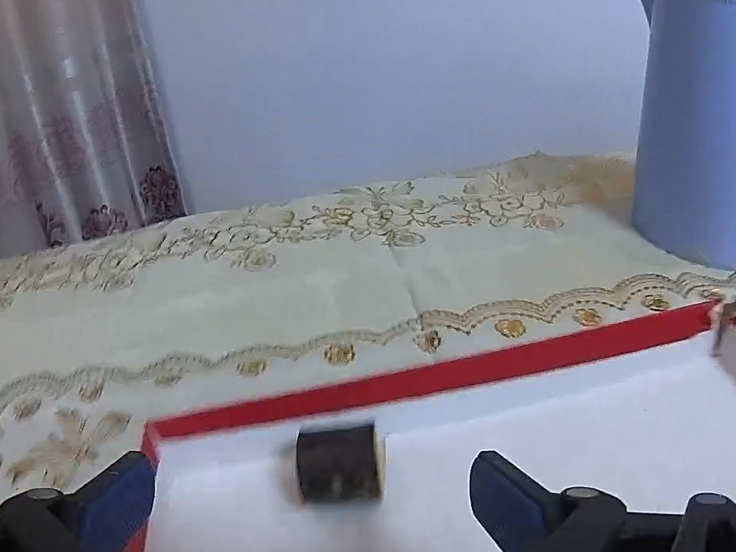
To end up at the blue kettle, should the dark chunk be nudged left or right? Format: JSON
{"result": "right"}
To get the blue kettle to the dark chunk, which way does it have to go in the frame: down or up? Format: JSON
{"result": "down"}
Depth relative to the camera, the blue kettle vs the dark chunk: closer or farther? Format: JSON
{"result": "farther"}
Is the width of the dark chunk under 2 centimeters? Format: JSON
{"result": false}
